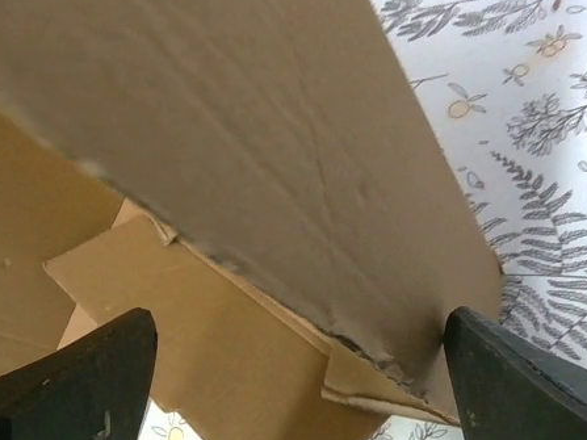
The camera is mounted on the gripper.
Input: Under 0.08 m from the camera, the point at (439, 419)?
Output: No
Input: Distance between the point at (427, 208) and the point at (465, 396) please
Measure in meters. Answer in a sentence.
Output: In the real scene, the point at (427, 208) and the point at (465, 396) are separated by 0.048 m, point to point.
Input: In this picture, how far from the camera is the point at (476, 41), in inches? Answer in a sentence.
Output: Looking through the camera, the point at (476, 41) is about 9.6 in away.
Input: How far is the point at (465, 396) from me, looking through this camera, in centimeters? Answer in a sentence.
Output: From the viewpoint of this photo, the point at (465, 396) is 13.0 cm away.
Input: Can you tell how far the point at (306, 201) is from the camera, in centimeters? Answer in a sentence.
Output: The point at (306, 201) appears at a camera distance of 10.7 cm.
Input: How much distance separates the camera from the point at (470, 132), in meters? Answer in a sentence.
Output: The distance from the camera to the point at (470, 132) is 0.232 m.
